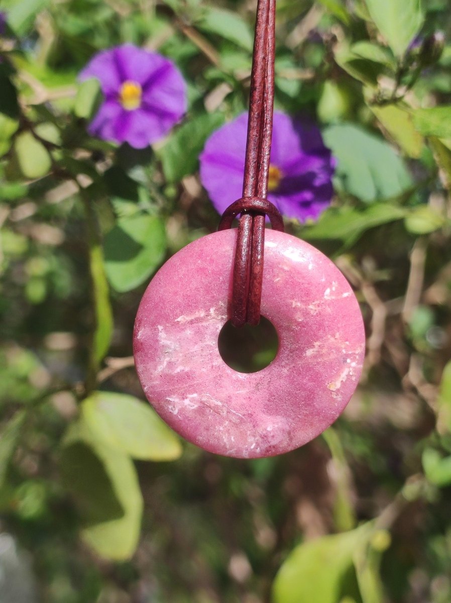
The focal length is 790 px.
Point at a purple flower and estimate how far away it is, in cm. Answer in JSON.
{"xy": [286, 166], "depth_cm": 17.3}
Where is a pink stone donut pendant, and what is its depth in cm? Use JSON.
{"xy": [267, 390], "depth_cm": 13.4}
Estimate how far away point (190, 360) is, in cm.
13.3
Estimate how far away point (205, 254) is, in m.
0.13
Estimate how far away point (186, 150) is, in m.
0.17
